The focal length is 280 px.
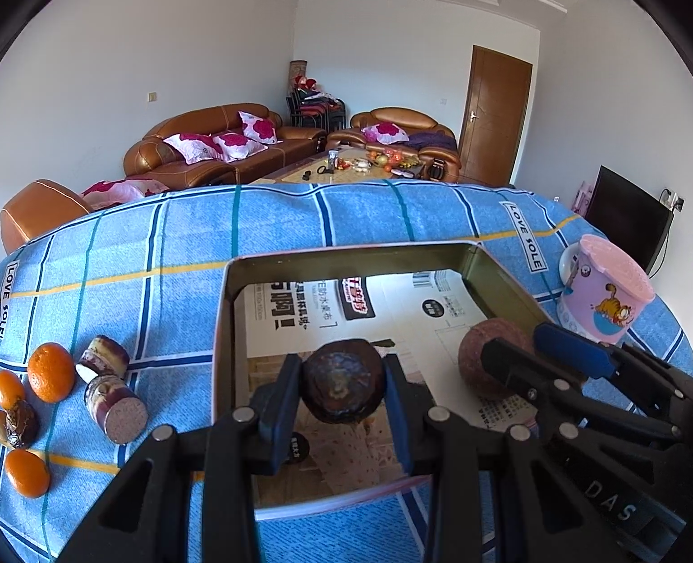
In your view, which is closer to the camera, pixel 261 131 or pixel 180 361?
pixel 180 361

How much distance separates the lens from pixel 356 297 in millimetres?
209

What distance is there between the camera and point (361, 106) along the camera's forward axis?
11.189 feet

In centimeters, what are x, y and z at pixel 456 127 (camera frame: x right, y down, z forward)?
(155.0, -219.0, 324.4)

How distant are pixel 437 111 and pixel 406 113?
1.795 ft

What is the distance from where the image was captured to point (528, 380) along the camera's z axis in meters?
0.088

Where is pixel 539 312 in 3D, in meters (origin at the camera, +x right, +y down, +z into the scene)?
(0.132, 0.020, 0.155)

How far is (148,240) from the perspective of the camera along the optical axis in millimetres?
194

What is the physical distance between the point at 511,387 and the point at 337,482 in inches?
3.64

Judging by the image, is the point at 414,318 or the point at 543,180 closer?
the point at 414,318

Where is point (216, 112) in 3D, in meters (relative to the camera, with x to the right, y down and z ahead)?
(-1.274, -1.699, 2.137)

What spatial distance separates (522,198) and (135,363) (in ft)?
1.523

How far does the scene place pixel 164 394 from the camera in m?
0.133

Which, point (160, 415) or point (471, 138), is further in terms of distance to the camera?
point (471, 138)

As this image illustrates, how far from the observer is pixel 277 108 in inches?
128.40

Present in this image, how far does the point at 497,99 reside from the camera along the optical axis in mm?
2810

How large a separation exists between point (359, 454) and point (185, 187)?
1.801 meters

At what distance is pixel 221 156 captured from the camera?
1.834 metres

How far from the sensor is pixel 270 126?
8.526 ft

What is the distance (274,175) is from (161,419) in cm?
153.0

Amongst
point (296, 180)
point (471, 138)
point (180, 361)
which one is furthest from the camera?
point (471, 138)

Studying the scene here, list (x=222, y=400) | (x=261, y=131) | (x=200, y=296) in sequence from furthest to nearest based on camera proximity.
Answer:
(x=261, y=131) > (x=200, y=296) > (x=222, y=400)

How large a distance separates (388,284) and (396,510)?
16.4 cm
